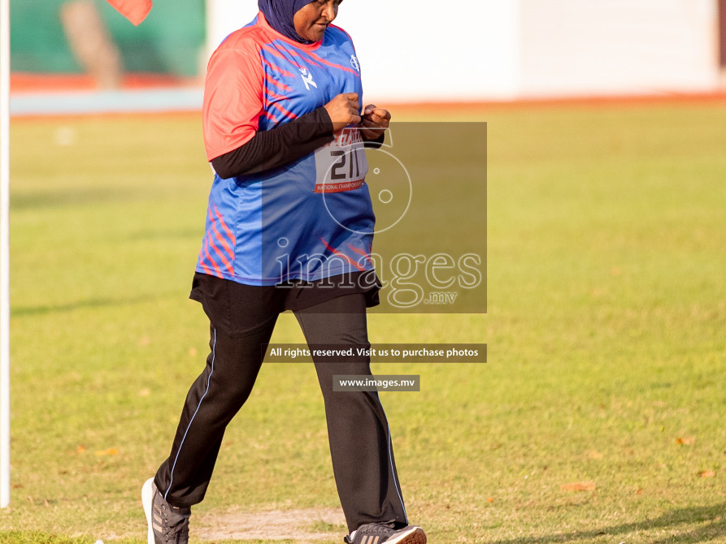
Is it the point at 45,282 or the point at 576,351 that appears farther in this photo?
the point at 45,282

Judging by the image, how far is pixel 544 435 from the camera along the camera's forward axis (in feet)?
52.9

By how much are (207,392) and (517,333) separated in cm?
1068

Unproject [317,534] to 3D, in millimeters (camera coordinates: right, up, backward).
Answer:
(-185, -1071, -12881)

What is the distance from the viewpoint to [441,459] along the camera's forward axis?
1543 cm

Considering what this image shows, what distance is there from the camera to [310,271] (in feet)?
35.0

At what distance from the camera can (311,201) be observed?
10515 millimetres

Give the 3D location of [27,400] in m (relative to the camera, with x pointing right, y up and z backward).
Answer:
(-1.94, -0.75, -18.32)

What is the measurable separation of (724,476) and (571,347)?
20.0ft

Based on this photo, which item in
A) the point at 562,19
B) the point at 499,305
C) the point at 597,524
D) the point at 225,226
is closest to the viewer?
the point at 225,226

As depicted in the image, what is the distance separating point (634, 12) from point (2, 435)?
62274 millimetres

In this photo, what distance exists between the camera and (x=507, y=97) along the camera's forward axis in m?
75.1

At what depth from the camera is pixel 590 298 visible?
945 inches

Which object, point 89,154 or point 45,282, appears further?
point 89,154

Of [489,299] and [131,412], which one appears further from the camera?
[489,299]

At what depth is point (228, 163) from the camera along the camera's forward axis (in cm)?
1025

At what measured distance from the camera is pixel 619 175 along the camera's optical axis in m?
40.5

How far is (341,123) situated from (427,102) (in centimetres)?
6068

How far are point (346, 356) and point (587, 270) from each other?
1607 centimetres

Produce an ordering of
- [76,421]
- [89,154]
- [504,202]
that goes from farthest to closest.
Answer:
1. [89,154]
2. [504,202]
3. [76,421]

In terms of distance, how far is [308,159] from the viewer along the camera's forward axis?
1044 cm

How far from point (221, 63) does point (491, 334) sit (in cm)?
1148

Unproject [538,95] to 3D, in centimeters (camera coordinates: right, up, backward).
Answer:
(418, 420, -7515)
